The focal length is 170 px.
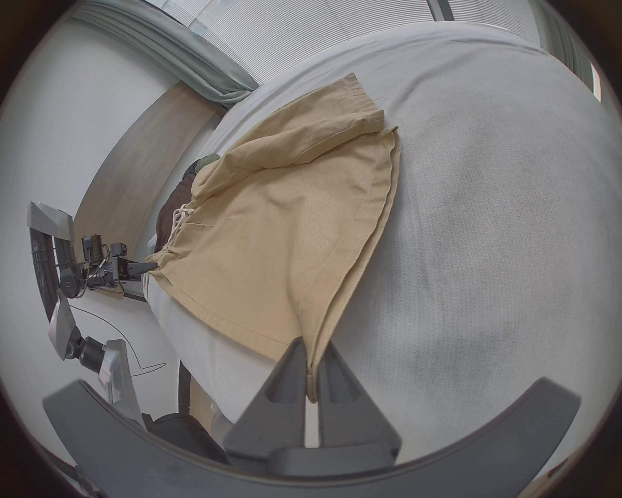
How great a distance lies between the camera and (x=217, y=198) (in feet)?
0.968

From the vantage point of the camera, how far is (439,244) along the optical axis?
0.102 m

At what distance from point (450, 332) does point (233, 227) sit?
26.8 cm

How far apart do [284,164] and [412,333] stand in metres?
0.236

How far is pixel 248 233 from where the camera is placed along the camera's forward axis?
20.8 centimetres

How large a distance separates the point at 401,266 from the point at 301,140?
0.186 metres

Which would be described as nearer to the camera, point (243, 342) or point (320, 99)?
point (243, 342)

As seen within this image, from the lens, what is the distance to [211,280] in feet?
0.673

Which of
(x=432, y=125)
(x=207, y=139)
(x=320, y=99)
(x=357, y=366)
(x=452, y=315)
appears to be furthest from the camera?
(x=207, y=139)

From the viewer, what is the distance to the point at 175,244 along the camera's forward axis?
0.968 ft

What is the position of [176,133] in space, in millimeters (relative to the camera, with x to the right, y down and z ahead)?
(-862, -737, 758)

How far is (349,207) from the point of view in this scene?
0.143 meters

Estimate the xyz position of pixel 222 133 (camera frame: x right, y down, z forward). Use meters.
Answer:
(-0.454, -0.592, 0.693)

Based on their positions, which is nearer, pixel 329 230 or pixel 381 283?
pixel 381 283

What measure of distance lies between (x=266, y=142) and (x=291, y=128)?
8.0 cm

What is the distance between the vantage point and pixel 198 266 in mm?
231

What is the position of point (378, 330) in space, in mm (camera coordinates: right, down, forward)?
(48, 58, 107)

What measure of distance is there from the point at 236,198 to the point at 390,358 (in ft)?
0.961

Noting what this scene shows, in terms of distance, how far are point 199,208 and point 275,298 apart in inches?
10.99

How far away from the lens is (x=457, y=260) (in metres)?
0.092

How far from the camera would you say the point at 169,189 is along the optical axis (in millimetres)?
805

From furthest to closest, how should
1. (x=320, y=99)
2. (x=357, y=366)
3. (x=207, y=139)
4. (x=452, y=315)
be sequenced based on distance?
(x=207, y=139), (x=320, y=99), (x=357, y=366), (x=452, y=315)

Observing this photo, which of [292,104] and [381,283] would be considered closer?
[381,283]
